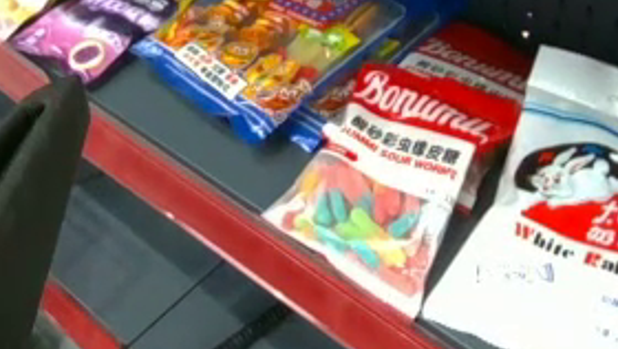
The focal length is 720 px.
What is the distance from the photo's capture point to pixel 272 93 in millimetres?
560

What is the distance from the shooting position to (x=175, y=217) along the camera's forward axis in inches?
22.13

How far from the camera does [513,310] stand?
44.9cm

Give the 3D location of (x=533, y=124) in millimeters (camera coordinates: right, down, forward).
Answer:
(156, -34, 503)

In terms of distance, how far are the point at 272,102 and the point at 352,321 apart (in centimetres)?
17.7

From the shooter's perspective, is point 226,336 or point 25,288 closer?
point 25,288

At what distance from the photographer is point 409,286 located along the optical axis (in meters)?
0.466

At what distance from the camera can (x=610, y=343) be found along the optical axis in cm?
43.4

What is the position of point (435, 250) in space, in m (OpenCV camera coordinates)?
(0.083, 0.050, 0.476)

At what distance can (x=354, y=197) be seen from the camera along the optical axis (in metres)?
0.504

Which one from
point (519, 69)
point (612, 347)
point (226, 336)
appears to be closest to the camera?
point (612, 347)

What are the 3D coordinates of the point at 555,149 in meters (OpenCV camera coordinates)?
(0.167, -0.017, 0.489)

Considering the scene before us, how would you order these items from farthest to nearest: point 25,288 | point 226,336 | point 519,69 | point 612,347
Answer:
point 226,336 > point 519,69 > point 612,347 > point 25,288

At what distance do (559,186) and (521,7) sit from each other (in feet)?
0.716

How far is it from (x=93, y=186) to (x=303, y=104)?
59.4cm

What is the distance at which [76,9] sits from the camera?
2.207ft

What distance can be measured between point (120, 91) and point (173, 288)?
0.410m

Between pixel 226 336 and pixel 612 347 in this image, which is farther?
pixel 226 336

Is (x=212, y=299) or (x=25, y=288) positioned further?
(x=212, y=299)

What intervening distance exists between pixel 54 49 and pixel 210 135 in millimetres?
179

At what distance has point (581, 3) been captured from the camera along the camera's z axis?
0.588m

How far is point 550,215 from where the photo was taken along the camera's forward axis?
1.529 feet

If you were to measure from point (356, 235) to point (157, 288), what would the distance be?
0.534 m
